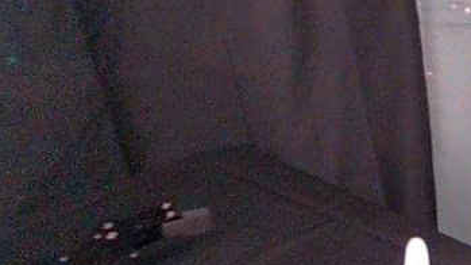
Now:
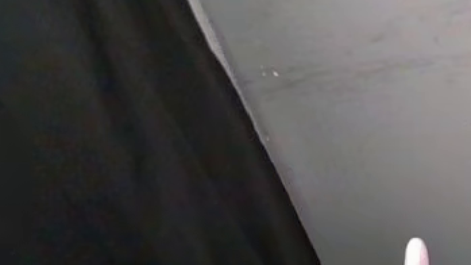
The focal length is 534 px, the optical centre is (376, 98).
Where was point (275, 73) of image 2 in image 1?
[468, 9]
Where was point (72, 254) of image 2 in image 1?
[219, 121]
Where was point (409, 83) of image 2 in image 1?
out of view
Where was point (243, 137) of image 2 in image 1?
[409, 63]
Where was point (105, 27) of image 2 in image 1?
out of view
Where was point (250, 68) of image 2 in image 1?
out of view
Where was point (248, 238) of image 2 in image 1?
[378, 163]
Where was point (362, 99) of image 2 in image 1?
out of view
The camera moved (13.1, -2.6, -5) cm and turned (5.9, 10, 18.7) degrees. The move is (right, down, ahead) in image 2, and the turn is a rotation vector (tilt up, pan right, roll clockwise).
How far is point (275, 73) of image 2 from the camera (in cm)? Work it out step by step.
In image 1: (468, 9)
Lens distortion: small
With the camera's turn undone = (468, 9) rotated by (-5.9, -10, -18.7) degrees = (351, 55)
Disparity in x = 351 - 275 = 76 px
Pixels from centre = 351 - 376 = -25 px
Depth = (focal length * move right - pixels from centre * move ahead) / disparity = (534 * 13.1 - (-25) * (-5)) / 76 = (6995.4 - 125) / 76 = 6870.4 / 76 = 90.4 cm
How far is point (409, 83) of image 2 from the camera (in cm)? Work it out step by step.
In image 1: out of view, so can't triangulate
Depth ~ 77.9 cm
